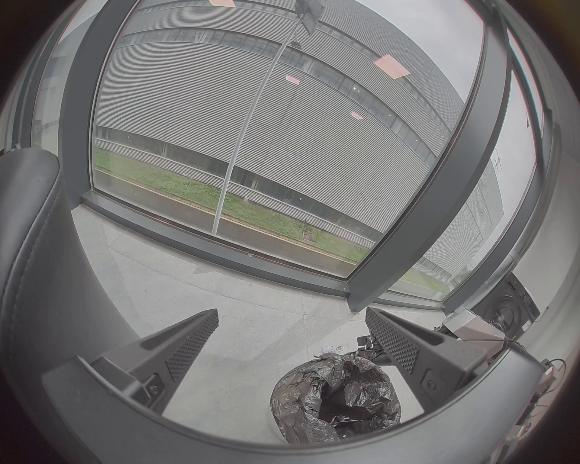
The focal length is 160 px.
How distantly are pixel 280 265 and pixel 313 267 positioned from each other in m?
0.167

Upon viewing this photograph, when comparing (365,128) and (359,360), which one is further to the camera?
(365,128)

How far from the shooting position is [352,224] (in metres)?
0.617

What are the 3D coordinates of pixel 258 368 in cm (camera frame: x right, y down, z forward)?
(-9.0, 37.9, 35.4)

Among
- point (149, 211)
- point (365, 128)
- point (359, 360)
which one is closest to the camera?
point (359, 360)

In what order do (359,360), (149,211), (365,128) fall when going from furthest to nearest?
(149,211) → (365,128) → (359,360)

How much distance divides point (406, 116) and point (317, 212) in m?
0.482

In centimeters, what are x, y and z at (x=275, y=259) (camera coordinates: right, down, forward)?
(-6.4, 11.2, 67.6)

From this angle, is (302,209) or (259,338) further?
(302,209)

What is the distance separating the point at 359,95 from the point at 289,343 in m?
0.824

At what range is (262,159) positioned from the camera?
1.539 feet

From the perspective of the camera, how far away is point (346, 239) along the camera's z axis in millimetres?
656

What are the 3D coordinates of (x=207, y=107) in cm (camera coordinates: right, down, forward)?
(-25.2, -38.2, 36.1)

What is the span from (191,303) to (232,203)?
14.22 inches

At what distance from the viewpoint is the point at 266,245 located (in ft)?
2.127

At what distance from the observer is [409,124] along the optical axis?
396mm

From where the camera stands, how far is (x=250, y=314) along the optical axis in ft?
1.585

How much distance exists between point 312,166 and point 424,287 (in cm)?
122.7

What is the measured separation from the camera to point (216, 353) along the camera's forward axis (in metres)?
0.339

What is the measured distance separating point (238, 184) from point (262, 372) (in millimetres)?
585

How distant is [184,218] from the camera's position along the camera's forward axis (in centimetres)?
55.6

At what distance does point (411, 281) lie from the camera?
0.861 metres

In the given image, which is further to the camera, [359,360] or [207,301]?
[207,301]
